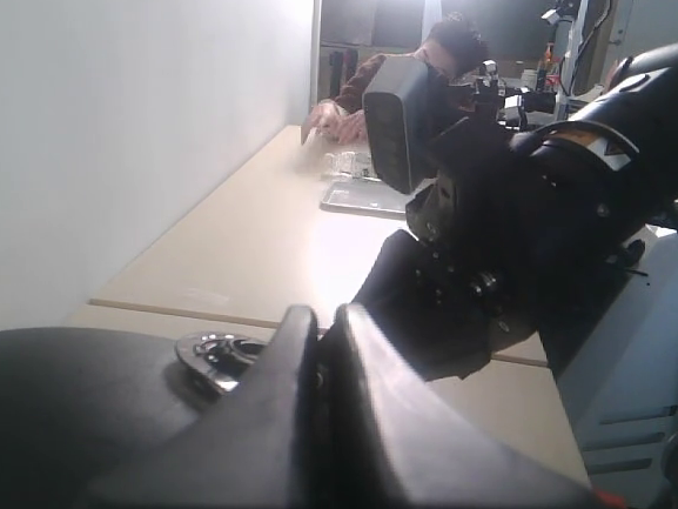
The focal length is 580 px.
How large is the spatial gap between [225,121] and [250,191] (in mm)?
144

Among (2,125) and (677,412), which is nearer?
(2,125)

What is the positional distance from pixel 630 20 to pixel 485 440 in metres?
3.535

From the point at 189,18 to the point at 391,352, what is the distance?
88.7 centimetres

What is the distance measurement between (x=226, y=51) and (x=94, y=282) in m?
0.524

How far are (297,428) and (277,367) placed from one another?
0.018 m

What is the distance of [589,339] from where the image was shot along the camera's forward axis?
95.9cm

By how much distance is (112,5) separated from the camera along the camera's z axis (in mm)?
650

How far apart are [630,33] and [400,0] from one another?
1.237 m

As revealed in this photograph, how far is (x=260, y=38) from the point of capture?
4.020ft

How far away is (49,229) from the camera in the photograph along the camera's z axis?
0.615 meters

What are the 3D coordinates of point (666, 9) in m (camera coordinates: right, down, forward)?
(1.694, -1.265, 2.987)

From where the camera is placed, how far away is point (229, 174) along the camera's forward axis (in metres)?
1.190

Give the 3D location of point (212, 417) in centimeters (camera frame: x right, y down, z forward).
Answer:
(-1.6, 2.0, 7.4)

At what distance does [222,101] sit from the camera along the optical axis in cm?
107.1

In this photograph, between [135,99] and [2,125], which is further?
[135,99]

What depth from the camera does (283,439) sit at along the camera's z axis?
0.225 ft

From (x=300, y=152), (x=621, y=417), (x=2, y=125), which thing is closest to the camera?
(x=2, y=125)

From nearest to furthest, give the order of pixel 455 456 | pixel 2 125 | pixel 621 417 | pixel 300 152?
pixel 455 456
pixel 2 125
pixel 621 417
pixel 300 152

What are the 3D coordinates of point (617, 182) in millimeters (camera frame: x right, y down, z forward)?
(130, -34, 275)

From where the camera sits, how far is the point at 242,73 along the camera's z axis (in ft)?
3.791

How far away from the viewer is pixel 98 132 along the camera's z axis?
2.203 ft

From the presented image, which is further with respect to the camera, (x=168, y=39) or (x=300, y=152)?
(x=300, y=152)
